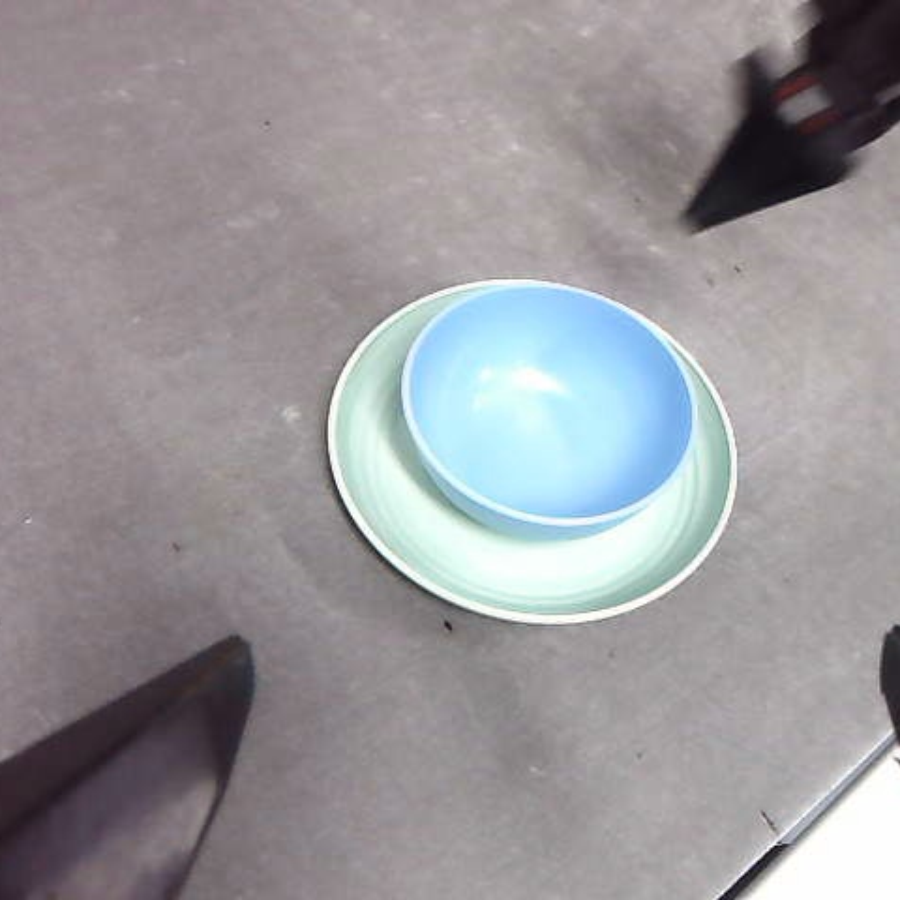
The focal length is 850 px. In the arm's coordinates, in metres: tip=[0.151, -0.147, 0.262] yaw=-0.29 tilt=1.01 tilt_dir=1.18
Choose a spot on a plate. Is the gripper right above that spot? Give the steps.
Plate: at (518, 580)
Going straight down, the gripper lands: below the image
Offset right in the image: about 0.010 m
Offset up in the image: about 0.138 m
Image right, in the arm's axes = (cos(yaw), sin(yaw)) = (cos(-0.29), sin(-0.29)) = (0.958, -0.286)
Image up, in the arm's axes = (-sin(yaw), cos(yaw)) = (0.286, 0.958)
Move = offset right * image right + offset up * image up = 0.010 * (0.958, -0.286) + 0.138 * (0.286, 0.958) = (0.049, 0.129) m
Goal = tip + move = (0.151, -0.147) + (0.049, 0.129) = (0.200, -0.018) m
Length of the move = sqrt(0.049^2 + 0.129^2) = 0.138 m
Lined up (within 0.02 m)? 0.138 >= 0.02, so no
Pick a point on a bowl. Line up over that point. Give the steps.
Bowl: at (548, 405)
Going straight down, the gripper lands: below the image
Offset right in the image: about 0.023 m
Offset up in the image: about 0.238 m
Image right, in the arm's axes = (cos(yaw), sin(yaw)) = (cos(-0.29), sin(-0.29)) = (0.958, -0.286)
Image up, in the arm's axes = (-sin(yaw), cos(yaw)) = (0.286, 0.958)
Move = offset right * image right + offset up * image up = 0.023 * (0.958, -0.286) + 0.238 * (0.286, 0.958) = (0.090, 0.221) m
Goal = tip + move = (0.151, -0.147) + (0.090, 0.221) = (0.241, 0.074) m
Length of the move = sqrt(0.090^2 + 0.221^2) = 0.239 m
Lined up before moving (within 0.02 m)? 0.239 >= 0.02, so no
